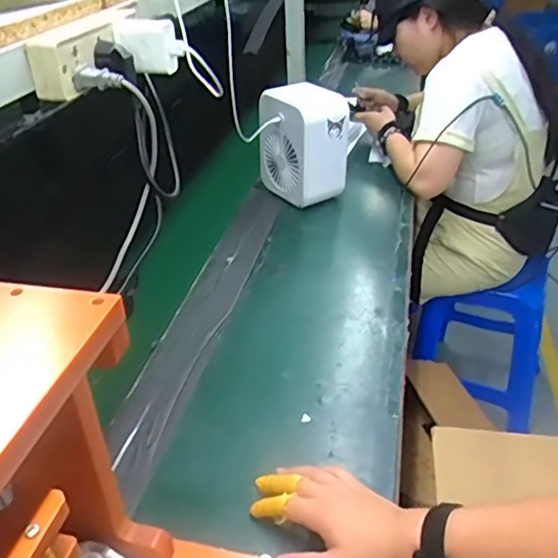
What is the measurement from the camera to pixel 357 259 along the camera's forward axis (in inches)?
42.42

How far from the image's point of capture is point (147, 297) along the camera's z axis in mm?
1664

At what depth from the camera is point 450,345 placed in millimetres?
2055

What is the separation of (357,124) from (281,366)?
1.151 metres

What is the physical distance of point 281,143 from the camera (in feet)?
4.023

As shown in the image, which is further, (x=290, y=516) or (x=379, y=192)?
(x=379, y=192)

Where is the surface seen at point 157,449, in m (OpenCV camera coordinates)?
(-0.140, 0.196, 0.679)

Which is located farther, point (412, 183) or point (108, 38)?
point (412, 183)

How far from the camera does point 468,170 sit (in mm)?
1391

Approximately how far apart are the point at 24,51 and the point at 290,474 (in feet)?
1.564

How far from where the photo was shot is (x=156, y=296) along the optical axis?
166.1 cm

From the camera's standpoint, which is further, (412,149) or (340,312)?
(412,149)

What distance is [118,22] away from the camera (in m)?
0.607

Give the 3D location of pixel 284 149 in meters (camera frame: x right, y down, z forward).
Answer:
(0.011, -0.270, 1.228)

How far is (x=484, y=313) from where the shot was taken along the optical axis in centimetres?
191.3

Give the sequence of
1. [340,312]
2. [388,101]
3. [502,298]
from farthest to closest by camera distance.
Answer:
1. [388,101]
2. [502,298]
3. [340,312]

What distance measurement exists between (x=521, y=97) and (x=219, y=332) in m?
1.034

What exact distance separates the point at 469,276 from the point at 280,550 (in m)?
1.089

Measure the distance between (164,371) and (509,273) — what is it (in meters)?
1.030

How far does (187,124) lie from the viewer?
1.420 metres

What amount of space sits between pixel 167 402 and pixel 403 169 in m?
0.834

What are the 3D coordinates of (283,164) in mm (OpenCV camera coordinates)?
(10, -243, 1250)

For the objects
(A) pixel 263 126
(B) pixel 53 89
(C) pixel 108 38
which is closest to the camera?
(B) pixel 53 89
